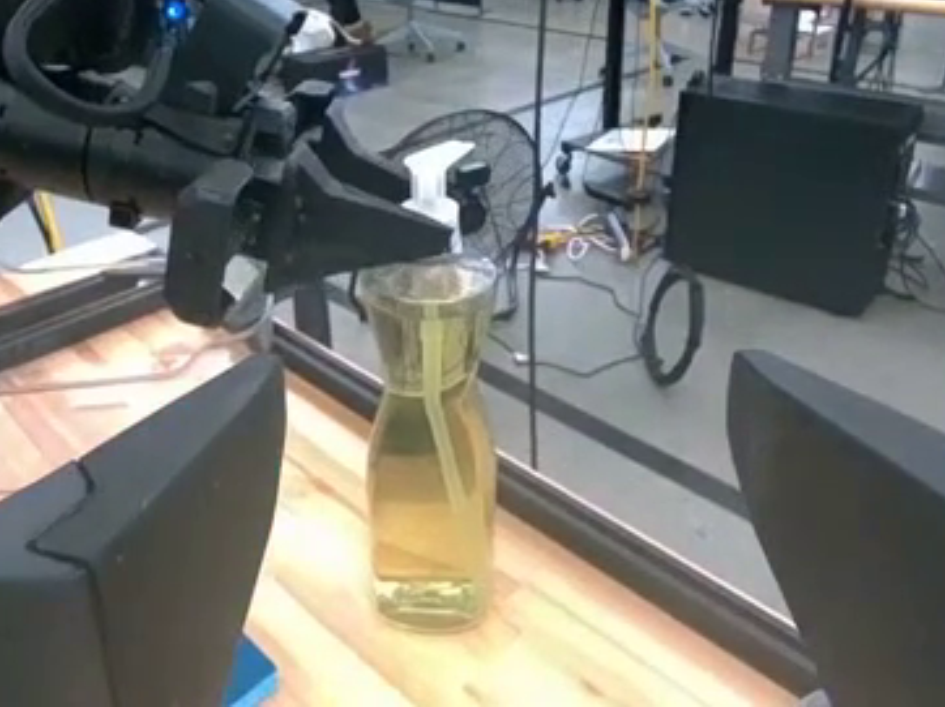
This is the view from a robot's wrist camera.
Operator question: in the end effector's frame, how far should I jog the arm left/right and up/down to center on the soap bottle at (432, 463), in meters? left by 0.012 m / down by 0.184 m
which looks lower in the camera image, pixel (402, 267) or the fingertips the fingertips
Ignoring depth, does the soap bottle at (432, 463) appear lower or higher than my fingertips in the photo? lower
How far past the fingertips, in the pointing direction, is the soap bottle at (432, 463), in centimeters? 24.5 cm
